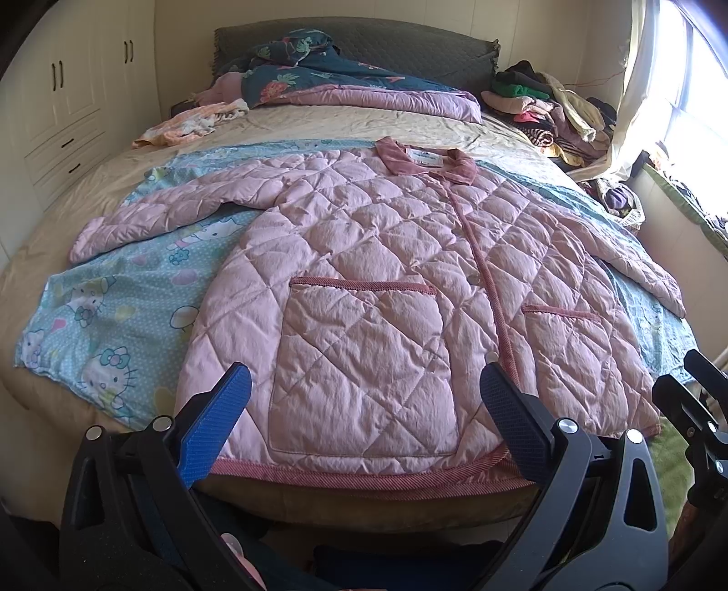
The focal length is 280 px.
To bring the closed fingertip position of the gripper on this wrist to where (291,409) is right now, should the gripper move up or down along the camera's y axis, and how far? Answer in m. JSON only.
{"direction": "down", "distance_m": 0.055}

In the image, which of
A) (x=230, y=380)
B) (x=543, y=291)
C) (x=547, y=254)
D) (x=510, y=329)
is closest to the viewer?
(x=230, y=380)

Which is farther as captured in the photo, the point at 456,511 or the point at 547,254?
the point at 547,254

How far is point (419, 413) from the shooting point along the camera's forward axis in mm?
198

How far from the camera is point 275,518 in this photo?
17.8 cm

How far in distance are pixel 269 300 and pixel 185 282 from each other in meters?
0.125

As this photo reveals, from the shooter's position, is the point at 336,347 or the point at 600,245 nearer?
the point at 336,347

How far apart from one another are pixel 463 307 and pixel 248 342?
8.05 inches

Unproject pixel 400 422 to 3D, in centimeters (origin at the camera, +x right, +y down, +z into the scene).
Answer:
(2.8, 9.9, 19.2)

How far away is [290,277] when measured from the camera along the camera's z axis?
274 millimetres

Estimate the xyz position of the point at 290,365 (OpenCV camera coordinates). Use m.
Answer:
(-0.058, 0.061, 0.214)

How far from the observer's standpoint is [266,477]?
6.52 inches

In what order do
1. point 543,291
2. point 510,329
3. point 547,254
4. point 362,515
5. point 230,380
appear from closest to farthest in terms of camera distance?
point 230,380, point 362,515, point 510,329, point 543,291, point 547,254

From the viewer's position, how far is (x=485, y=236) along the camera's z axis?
0.369 meters

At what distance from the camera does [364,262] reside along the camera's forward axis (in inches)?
11.70

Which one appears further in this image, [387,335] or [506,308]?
[506,308]

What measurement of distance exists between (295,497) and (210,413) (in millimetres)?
164

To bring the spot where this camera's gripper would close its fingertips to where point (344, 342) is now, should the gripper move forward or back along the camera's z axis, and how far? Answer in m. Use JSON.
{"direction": "forward", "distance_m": 0.098}

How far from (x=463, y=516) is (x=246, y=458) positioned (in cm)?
20.7

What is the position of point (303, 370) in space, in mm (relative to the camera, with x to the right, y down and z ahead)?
(-47, 64, 212)

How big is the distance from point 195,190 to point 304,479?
0.466 meters

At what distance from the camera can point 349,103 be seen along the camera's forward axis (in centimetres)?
111.5

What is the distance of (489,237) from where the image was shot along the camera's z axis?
36.9cm

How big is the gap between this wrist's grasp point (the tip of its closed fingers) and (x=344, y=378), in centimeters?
8.7

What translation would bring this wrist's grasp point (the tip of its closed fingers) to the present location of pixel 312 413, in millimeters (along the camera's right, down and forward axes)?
(-37, 56, 59)

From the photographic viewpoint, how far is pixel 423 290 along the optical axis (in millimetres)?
275

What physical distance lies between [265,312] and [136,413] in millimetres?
171
